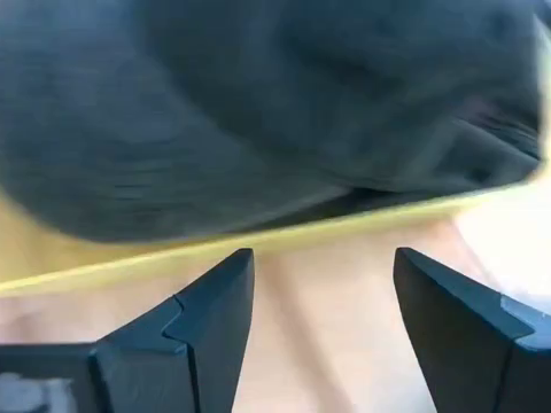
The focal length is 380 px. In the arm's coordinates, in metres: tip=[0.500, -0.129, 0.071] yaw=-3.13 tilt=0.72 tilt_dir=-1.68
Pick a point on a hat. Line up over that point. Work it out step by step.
Hat: pixel (172, 118)
Spot straight below the gripper: (301, 300)
Error right in the image ≈ -0.054 m
Error up in the image ≈ 0.054 m
Image right, in the arm's axes = (cos(yaw), sin(yaw)) = (cos(-3.13), sin(-3.13)) = (-1.000, -0.012)
Image up, in the arm's axes = (-sin(yaw), cos(yaw)) = (0.012, -1.000)
Move = error right × image right + error up × image up = -0.054 × (-1.000, -0.012) + 0.054 × (0.012, -1.000) = (0.055, -0.053) m
Goal = tip + move = (0.500, -0.129) + (0.055, -0.053) = (0.555, -0.182) m
Distance to move = √(0.055² + (-0.053)²) = 0.076 m
Lined up already (within 0.02 m)? 0.076 ≥ 0.02, so no
